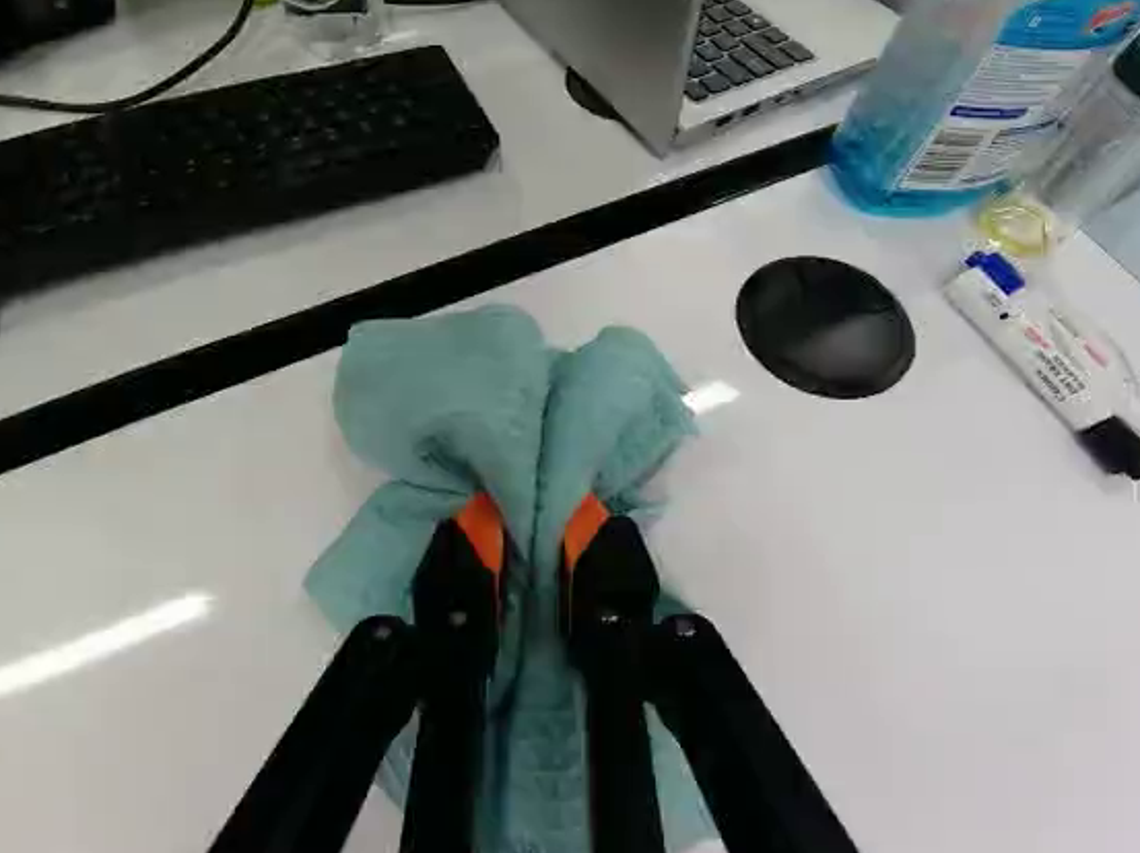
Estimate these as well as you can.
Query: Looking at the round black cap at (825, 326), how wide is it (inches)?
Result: Roughly 4 inches.
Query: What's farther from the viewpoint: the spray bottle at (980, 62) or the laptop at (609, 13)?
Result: The laptop, by depth.
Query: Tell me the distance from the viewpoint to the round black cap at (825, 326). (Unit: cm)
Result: Depth: 26 centimetres.
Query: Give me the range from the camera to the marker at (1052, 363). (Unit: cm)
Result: Depth: 23 centimetres.
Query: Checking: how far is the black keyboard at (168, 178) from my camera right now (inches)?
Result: Roughly 10 inches from the viewpoint.
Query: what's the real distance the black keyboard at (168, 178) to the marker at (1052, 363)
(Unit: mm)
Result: 457 millimetres
